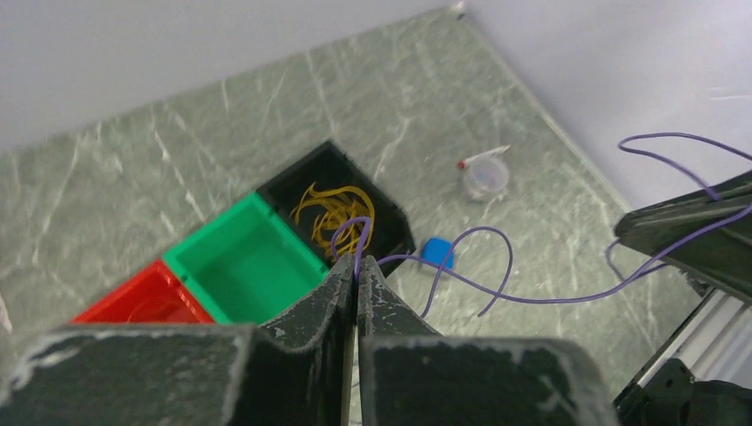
the small white container near (484, 176) est. width (inches) = 2.9
